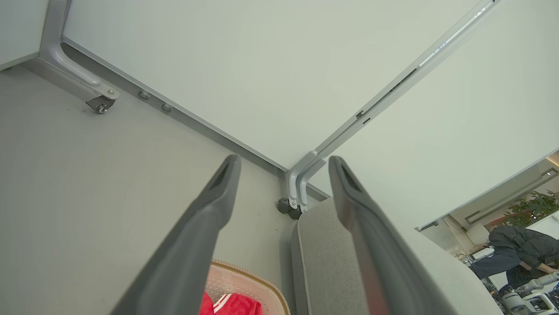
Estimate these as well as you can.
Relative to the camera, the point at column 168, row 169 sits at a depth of 0.685 m.
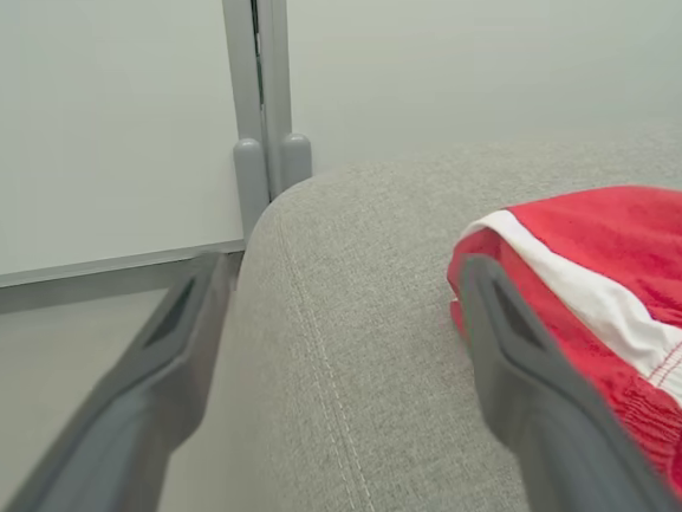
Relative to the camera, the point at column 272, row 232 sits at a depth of 0.424 m.
